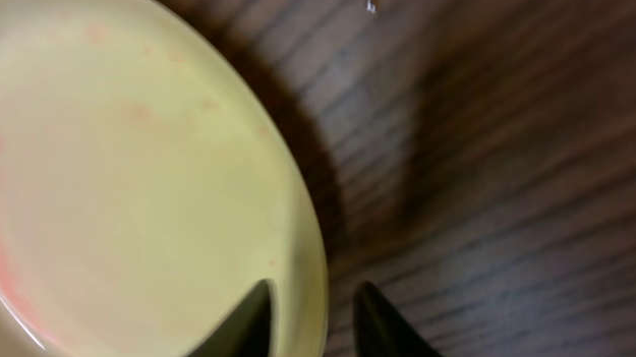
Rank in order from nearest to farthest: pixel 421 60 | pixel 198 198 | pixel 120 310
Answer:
pixel 421 60 → pixel 198 198 → pixel 120 310

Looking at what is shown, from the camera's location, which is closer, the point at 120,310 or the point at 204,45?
the point at 204,45

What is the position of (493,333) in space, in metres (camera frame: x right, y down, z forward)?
(0.058, 0.051, 0.109)

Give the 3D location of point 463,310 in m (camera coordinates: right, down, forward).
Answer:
(0.048, 0.044, 0.109)

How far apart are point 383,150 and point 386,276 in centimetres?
4.3

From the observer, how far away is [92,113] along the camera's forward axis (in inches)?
4.69

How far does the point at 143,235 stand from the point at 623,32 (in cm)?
16.2

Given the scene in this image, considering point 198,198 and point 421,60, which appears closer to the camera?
point 421,60

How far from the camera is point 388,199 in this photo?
0.104m

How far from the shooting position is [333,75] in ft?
0.314

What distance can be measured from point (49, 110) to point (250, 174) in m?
0.085

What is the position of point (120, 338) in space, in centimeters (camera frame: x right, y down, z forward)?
(-9.2, 7.4, 15.1)

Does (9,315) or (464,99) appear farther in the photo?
(9,315)

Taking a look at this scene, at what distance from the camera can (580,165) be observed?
0.089 meters

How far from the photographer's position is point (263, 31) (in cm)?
9.7

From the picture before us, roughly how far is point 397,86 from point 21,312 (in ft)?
0.672

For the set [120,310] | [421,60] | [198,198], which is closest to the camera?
[421,60]

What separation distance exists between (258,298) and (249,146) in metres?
0.049

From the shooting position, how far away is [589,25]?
0.263 ft

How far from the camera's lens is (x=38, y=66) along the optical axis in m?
0.119

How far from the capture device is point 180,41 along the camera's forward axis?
102 mm

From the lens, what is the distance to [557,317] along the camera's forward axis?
0.338 ft

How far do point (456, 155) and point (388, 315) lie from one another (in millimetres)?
51
